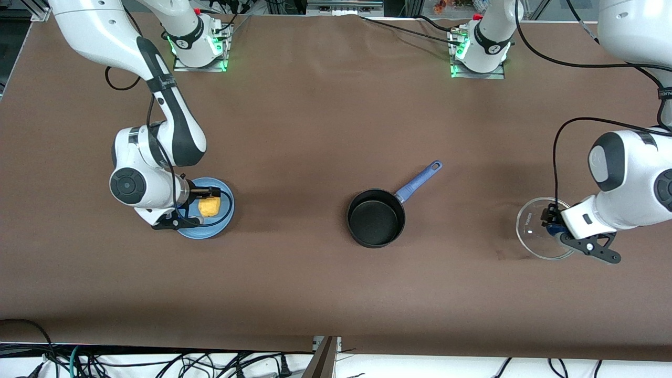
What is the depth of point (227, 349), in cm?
95.9
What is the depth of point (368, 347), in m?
0.956
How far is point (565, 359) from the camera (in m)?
0.952
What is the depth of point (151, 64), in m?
0.643
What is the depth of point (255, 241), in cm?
105.4
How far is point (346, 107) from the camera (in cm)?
120.6
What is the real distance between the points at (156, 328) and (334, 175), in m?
0.687
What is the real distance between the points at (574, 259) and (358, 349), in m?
0.706
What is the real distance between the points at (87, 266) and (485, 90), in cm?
142.7
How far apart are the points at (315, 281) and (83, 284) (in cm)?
68.5
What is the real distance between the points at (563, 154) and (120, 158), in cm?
128.0
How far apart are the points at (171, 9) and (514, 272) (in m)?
1.299
